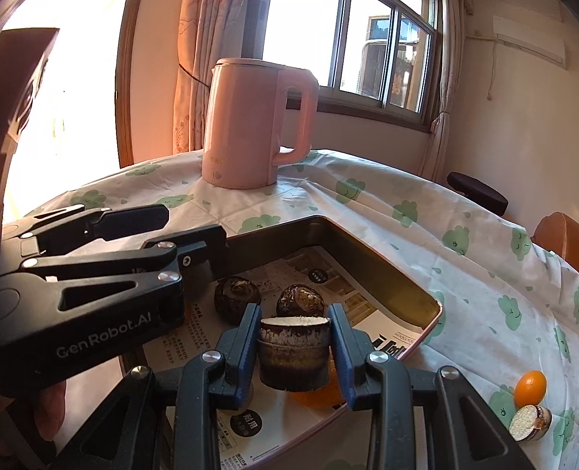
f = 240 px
### For the surface at (x=480, y=126) and the surface at (x=232, y=184), which is farther from the camera?
surface at (x=480, y=126)

### Could you tell me how far apart the surface at (x=374, y=145) and the surface at (x=391, y=181) really are? I need it in centimetres. Digits only.
140.6

### Less than 300 centimeters from the camera: is that where the surface at (x=374, y=145) is? Write 1 for yes and 0 for no.
1

### Tell me if the surface at (x=391, y=181) is nearer to the camera than 26 centimeters. Write 1 for yes and 0 for no.
0

### how far between the surface at (x=87, y=298) and the surface at (x=368, y=417)
I need it in centimetres. Digits only.
16.1

